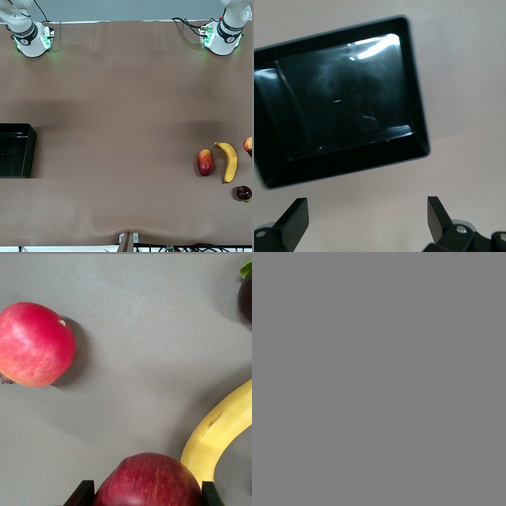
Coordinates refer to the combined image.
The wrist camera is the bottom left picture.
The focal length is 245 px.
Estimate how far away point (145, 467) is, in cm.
14.0
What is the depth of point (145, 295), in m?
0.259
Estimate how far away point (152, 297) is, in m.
0.259
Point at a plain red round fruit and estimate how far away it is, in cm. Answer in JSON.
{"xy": [30, 344], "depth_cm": 20.9}
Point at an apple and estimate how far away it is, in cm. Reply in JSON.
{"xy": [146, 504], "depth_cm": 12.6}
